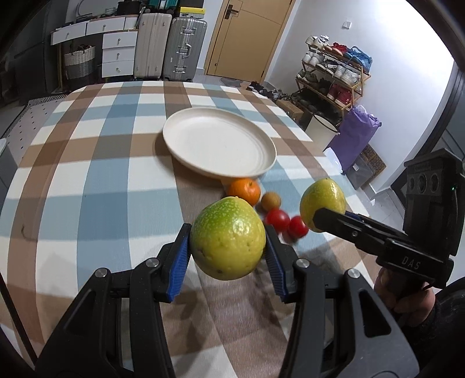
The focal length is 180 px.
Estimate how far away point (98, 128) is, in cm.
26.5
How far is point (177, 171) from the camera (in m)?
0.252
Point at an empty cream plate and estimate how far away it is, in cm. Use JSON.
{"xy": [218, 142], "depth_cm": 31.8}
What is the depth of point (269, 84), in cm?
253.8
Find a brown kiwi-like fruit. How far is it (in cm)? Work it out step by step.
Position in the image: (271, 201)
Endpoints: (260, 204), (280, 197)
Size in pixels = sqrt((280 - 260)**2 + (204 - 197)**2) = 21 px
Physical size ~ 2.9 cm
Distance = focal length * physical size / size in pixels = 180 * 2.9 / 21 = 24.9 cm
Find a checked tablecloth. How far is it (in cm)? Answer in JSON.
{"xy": [102, 174], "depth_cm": 20.7}
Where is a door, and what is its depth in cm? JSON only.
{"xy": [247, 38], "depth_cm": 193.5}
